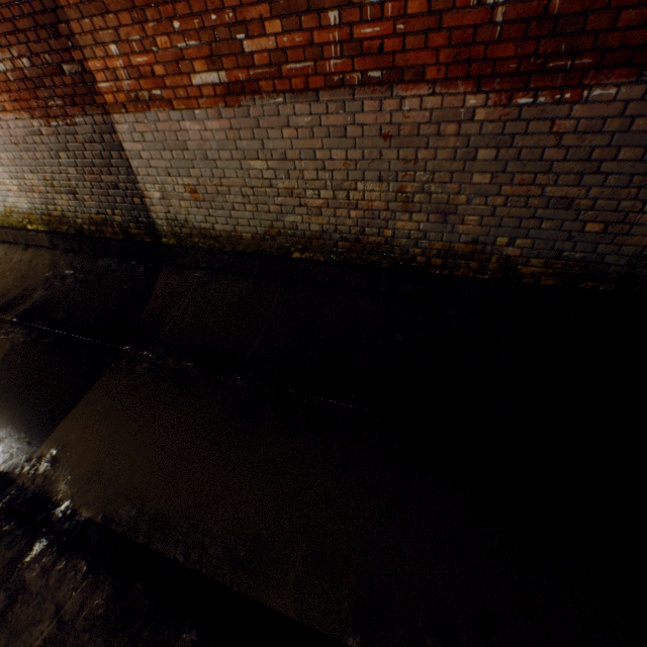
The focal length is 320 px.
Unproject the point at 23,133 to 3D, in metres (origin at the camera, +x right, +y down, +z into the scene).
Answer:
(-3.88, -2.46, 4.19)

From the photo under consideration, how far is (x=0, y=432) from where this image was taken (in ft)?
10.6

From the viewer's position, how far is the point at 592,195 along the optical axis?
2537mm

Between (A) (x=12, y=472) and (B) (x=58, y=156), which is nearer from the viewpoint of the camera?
(A) (x=12, y=472)

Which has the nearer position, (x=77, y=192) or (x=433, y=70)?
(x=433, y=70)

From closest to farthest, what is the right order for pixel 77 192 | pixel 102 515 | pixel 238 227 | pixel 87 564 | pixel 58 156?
1. pixel 87 564
2. pixel 102 515
3. pixel 238 227
4. pixel 58 156
5. pixel 77 192

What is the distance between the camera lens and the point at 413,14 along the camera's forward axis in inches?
87.0

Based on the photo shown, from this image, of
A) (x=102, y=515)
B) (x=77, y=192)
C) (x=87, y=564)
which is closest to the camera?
(x=87, y=564)

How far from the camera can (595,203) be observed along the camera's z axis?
2564 mm

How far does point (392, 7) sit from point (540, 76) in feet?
3.65

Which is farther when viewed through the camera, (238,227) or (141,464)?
(238,227)

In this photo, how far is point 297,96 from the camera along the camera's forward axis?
2.80 m

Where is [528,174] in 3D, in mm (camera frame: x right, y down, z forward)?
(1643, -1196, 2596)

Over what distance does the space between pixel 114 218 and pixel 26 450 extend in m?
3.14

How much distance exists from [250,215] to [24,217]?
446 cm

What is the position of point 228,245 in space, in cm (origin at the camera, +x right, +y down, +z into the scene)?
(-123, -102, 420)

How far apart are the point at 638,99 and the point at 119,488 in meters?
4.75

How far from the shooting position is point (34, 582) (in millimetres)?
2119

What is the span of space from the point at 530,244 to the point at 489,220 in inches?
16.7

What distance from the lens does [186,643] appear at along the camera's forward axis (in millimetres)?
1840

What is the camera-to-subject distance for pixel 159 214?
14.1 feet

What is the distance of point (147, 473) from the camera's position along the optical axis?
277cm

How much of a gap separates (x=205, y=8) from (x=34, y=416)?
13.5ft
